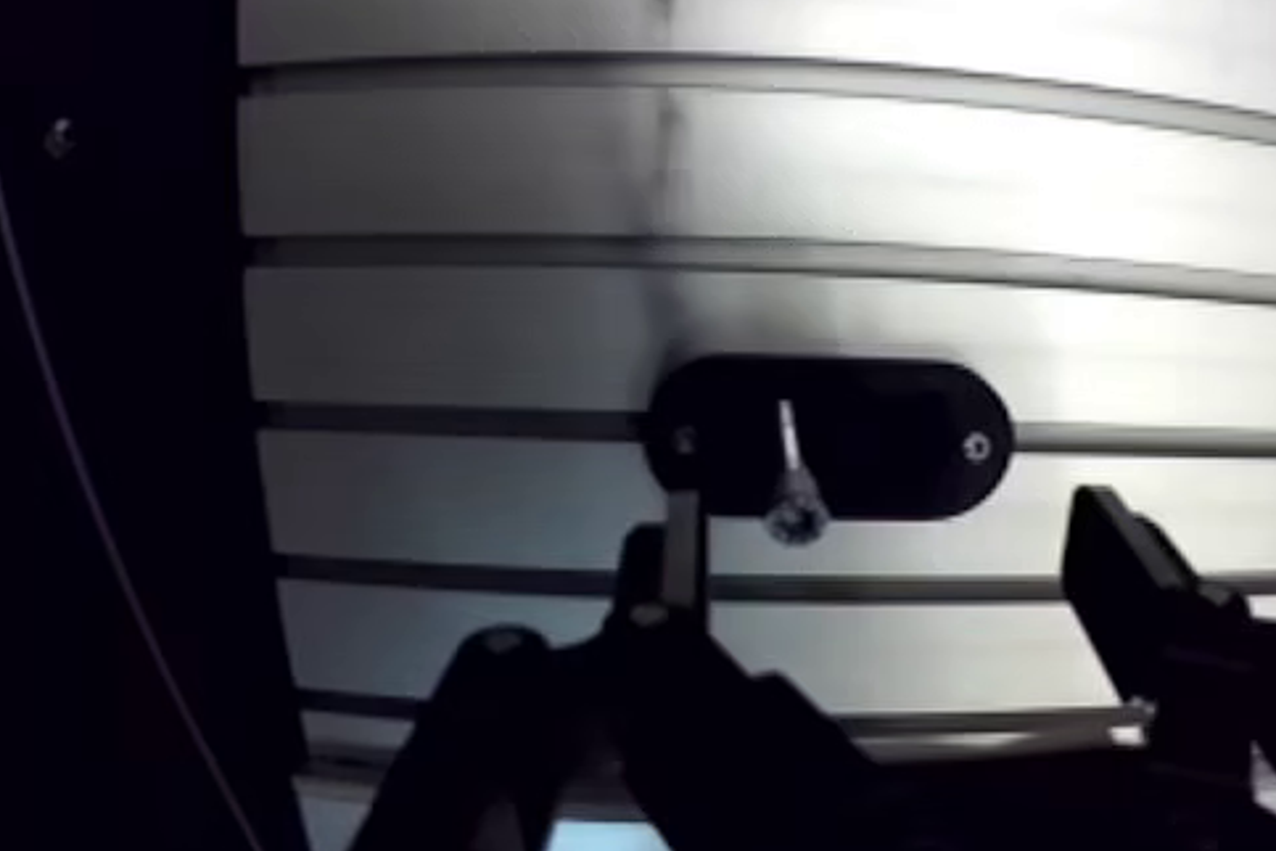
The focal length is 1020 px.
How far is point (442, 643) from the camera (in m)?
0.309
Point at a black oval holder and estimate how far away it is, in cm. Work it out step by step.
Position in the image: (902, 418)
Edges: (640, 432), (1015, 444)
Size in pixels = sqrt((1015 - 640)^2 + (444 - 432)^2) = 375 px
True size ≈ 10.6 cm
Depth = focal length * true size / size in pixels = 1020 * 10.6 / 375 = 28.8 cm
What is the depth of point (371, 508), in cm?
29.4
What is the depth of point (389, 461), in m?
0.290
